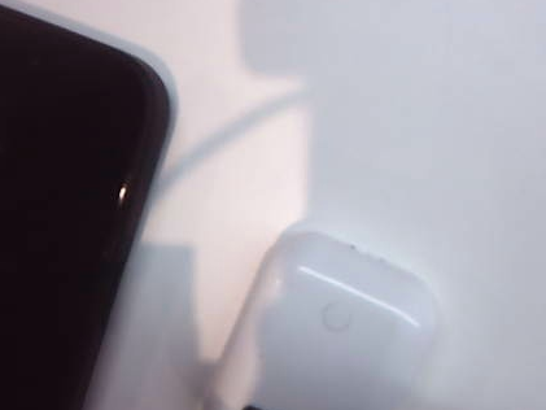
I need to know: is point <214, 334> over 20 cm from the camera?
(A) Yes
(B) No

B

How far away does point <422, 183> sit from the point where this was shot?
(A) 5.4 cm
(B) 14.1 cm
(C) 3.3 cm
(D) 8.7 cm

B

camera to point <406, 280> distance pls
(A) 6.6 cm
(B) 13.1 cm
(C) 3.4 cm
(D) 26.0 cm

B

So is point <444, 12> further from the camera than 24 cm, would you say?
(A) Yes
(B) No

B

